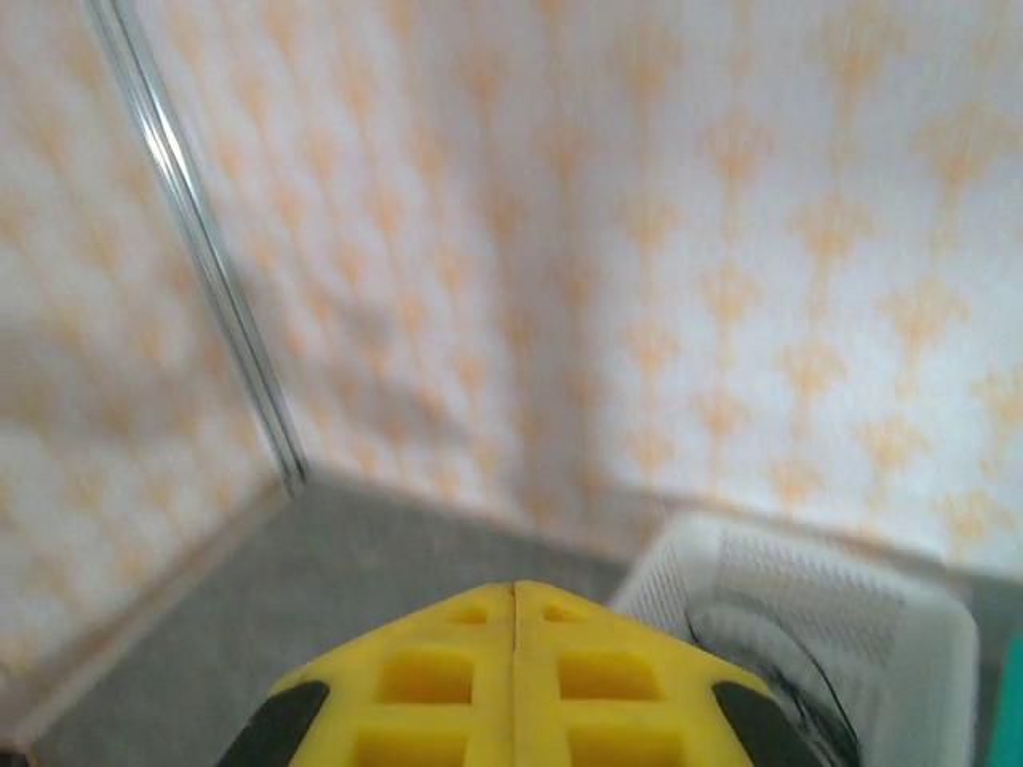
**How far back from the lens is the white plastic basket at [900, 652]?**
Somewhere near 21.8 inches.

